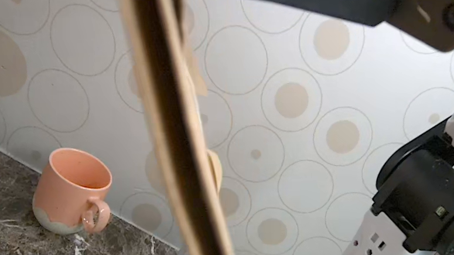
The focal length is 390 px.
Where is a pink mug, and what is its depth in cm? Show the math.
Location: (71, 201)
Endpoints: (35, 190), (108, 192)
Size in pixels = √((108 − 35)² + (192 − 190)²) = 73 px
Actual size ≈ 10.2 cm
Depth = focal length × actual size / size in pixels = 390 × 10.2 / 73 = 54.5 cm
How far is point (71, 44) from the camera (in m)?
0.643
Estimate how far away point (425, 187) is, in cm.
36.0
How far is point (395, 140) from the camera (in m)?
0.702
